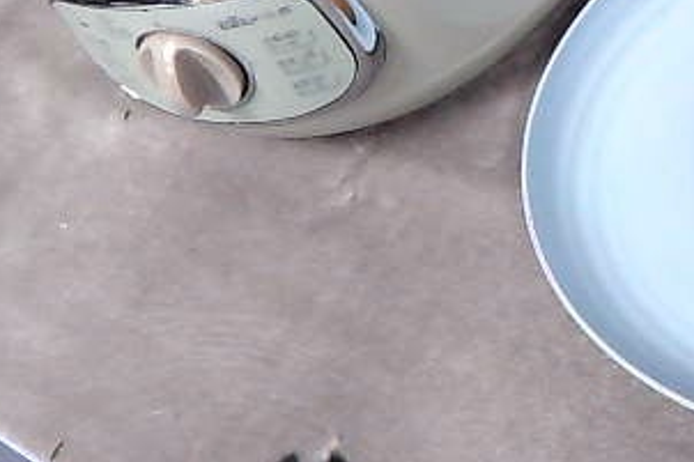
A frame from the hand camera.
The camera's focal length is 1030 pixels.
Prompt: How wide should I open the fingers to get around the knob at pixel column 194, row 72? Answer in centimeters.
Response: Approximately 3.9 centimeters.

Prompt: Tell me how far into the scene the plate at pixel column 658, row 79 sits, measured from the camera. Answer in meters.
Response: It's 0.371 meters away.

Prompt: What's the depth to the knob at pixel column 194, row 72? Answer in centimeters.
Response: 35.4 centimeters from the camera.

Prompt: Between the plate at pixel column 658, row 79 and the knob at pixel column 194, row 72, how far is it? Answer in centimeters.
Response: Close to 16.5 centimeters.

